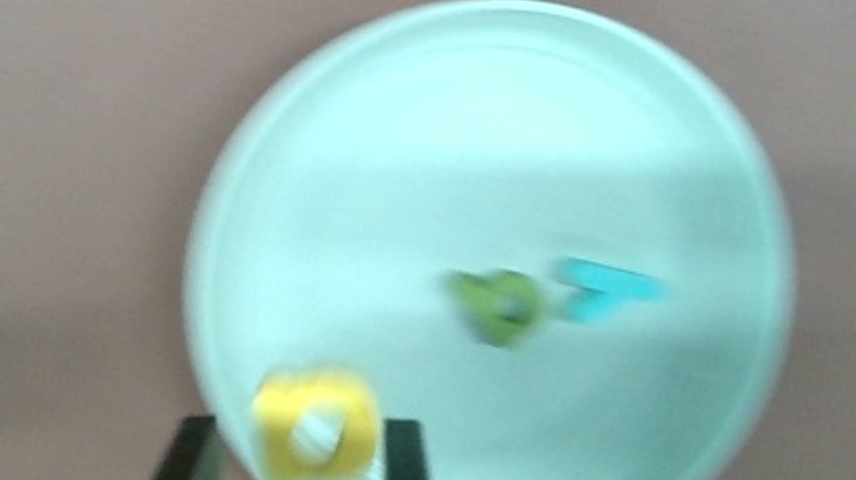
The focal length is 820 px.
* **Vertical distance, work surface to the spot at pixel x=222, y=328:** 2.0 centimeters
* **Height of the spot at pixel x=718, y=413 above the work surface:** 2.1 centimeters
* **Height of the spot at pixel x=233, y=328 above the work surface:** 1.7 centimeters
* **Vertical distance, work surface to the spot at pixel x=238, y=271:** 1.6 centimeters
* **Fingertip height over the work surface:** 13.3 centimeters
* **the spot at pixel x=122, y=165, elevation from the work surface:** 0.0 centimeters
